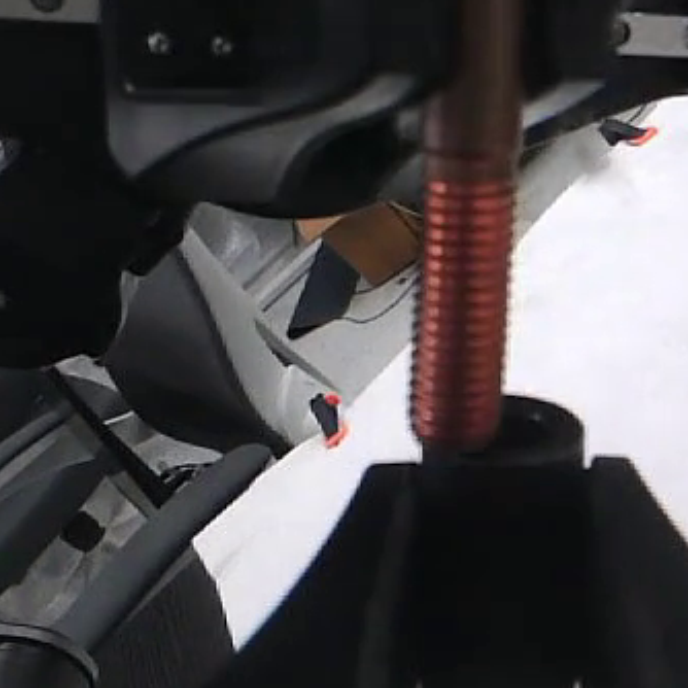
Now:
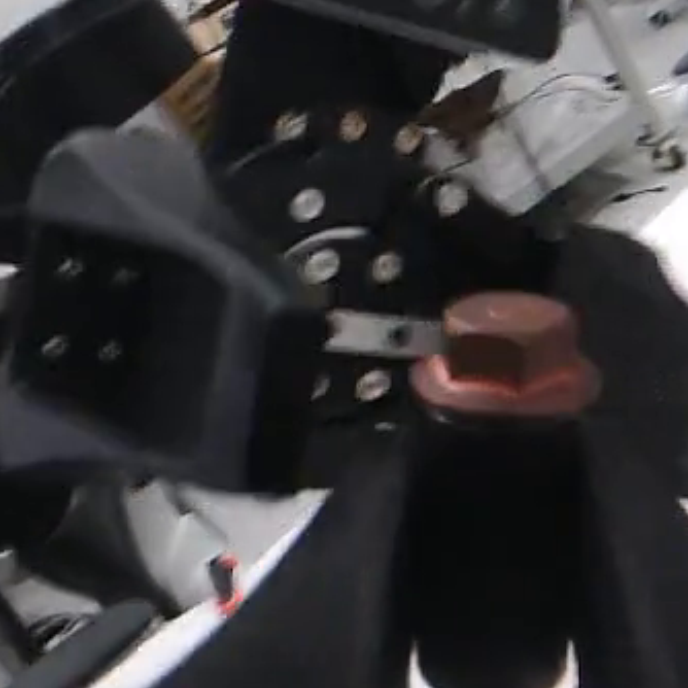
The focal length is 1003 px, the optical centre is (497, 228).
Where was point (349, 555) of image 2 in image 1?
on the gripper
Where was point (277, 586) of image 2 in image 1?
on the gripper
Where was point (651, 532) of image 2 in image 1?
on the gripper
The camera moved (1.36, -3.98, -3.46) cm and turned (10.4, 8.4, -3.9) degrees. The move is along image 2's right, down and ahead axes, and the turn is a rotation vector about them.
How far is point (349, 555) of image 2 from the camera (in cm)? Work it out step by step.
Same point in image 1: it moves with the camera, so can't triangulate
Depth by eye ≈ 9.2 cm
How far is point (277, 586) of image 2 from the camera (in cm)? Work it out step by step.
Same point in image 1: it moves with the camera, so can't triangulate
Depth by eye ≈ 8.8 cm
